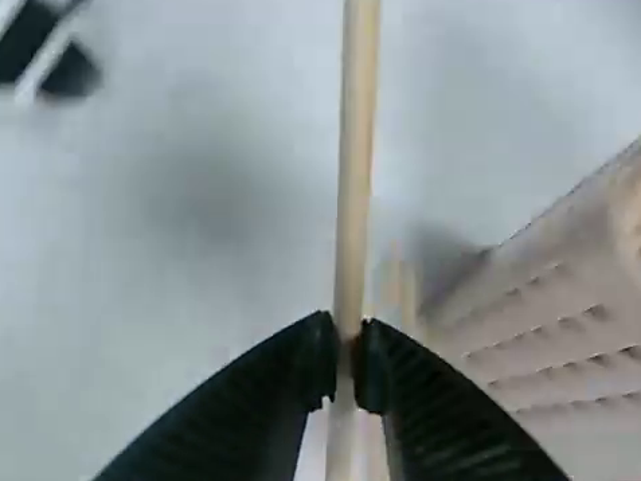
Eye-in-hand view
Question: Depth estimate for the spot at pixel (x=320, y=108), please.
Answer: Its depth is about 28.4 centimetres.

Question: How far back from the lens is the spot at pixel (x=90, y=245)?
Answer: Approximately 25.9 centimetres.

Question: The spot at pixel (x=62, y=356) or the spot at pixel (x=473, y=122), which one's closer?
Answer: The spot at pixel (x=62, y=356), by the look of it.

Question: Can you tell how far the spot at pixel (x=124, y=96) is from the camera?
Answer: Around 27.4 centimetres.

